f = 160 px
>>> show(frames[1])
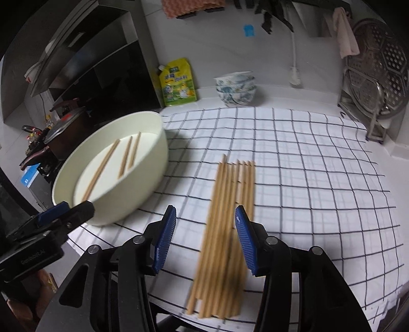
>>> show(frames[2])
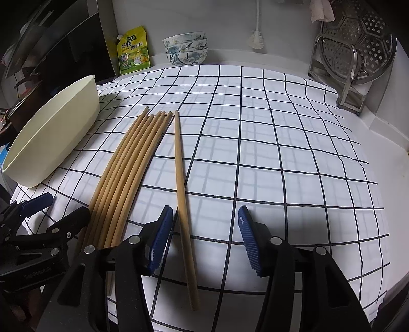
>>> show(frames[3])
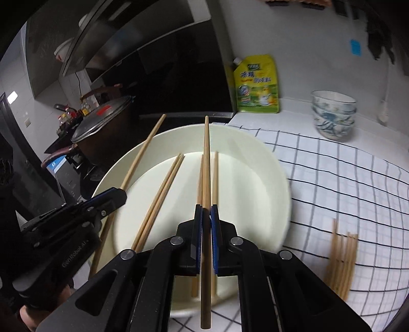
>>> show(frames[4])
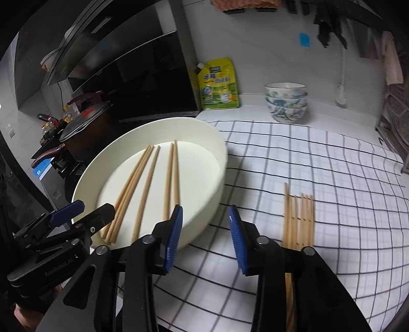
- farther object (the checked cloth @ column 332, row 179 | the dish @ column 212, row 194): the checked cloth
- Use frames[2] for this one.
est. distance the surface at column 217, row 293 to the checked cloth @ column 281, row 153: 152 mm
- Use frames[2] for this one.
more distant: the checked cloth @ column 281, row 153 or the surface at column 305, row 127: the surface at column 305, row 127
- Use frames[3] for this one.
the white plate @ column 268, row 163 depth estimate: 192 mm
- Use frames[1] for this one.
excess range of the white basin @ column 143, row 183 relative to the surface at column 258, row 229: 129 mm
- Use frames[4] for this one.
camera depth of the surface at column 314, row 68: 299 mm
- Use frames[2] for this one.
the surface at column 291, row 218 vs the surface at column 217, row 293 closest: the surface at column 217, row 293
